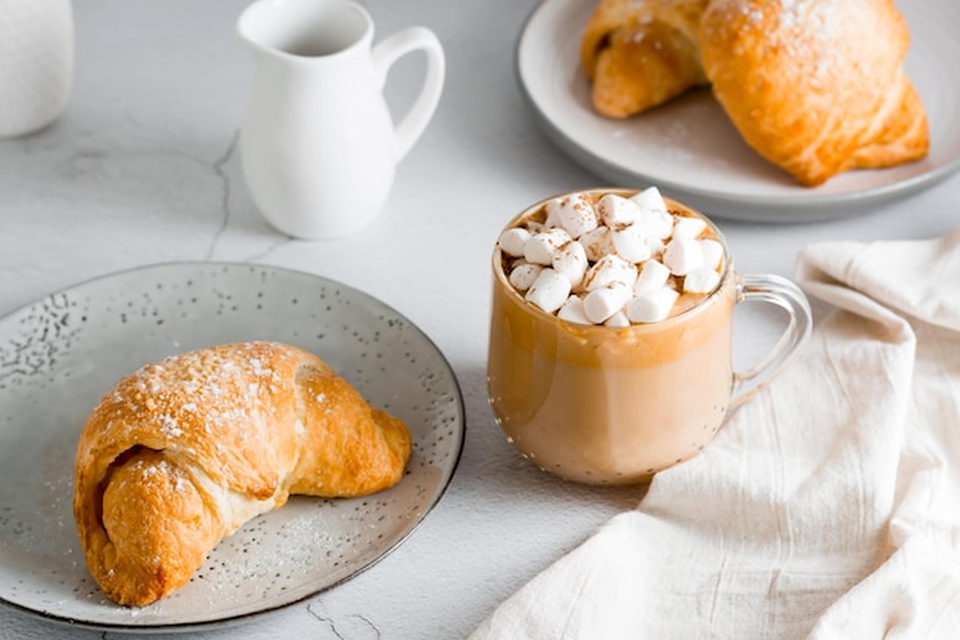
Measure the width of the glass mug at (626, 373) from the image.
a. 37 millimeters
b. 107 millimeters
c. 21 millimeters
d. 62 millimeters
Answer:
b.
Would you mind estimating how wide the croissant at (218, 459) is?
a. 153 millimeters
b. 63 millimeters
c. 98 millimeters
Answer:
b.
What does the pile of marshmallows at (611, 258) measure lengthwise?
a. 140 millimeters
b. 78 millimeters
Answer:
b.
